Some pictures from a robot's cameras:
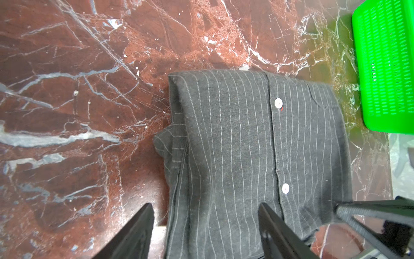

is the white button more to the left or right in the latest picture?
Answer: right
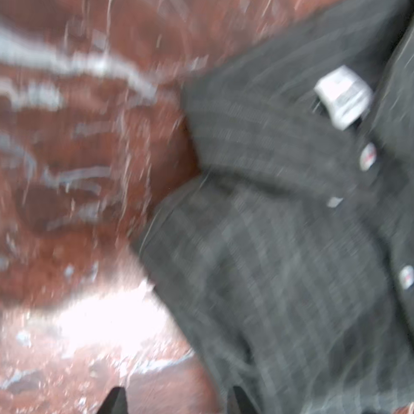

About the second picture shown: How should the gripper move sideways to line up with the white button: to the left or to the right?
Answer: right
